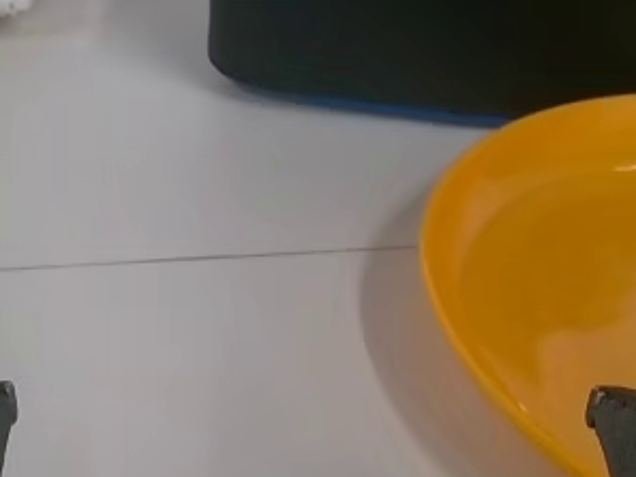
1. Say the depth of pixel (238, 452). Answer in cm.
~18.2 cm.
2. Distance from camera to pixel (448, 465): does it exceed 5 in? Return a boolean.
True
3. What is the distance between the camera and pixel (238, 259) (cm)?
~24.5 cm.
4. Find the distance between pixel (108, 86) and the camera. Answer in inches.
~13.3 in.
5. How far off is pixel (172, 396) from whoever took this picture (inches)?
~7.7 in.
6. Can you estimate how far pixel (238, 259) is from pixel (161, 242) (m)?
~0.024 m.
